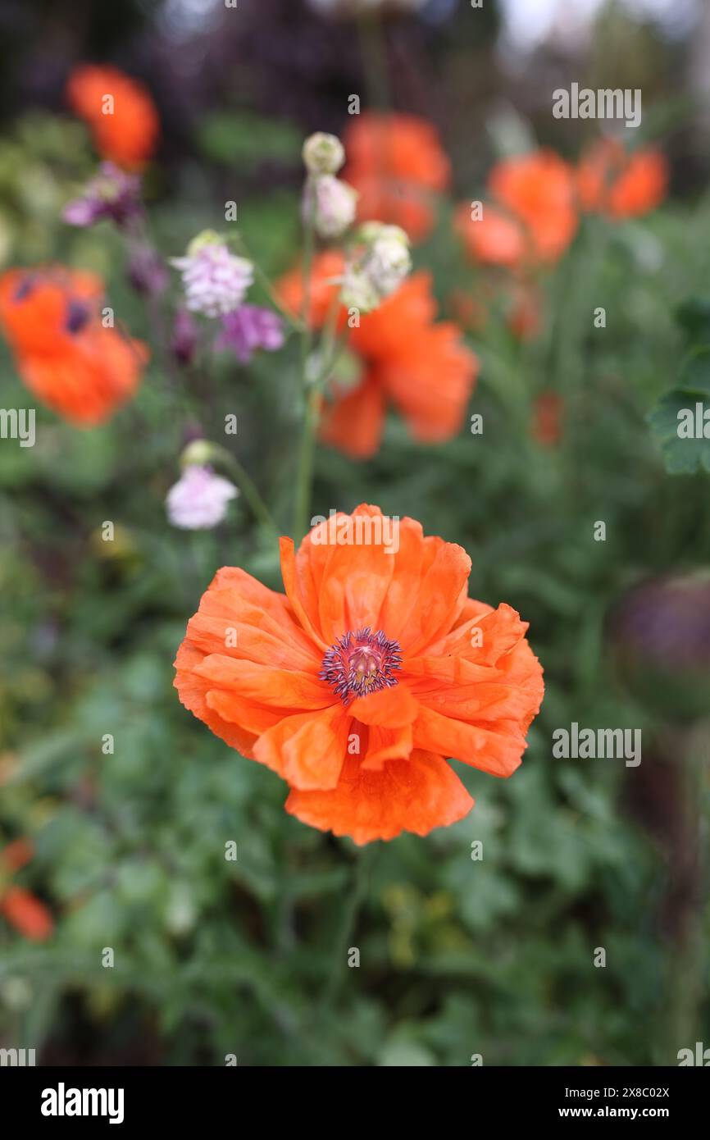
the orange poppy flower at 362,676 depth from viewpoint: 42.3 cm
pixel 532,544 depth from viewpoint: 73.7 cm
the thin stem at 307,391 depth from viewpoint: 49.8 cm
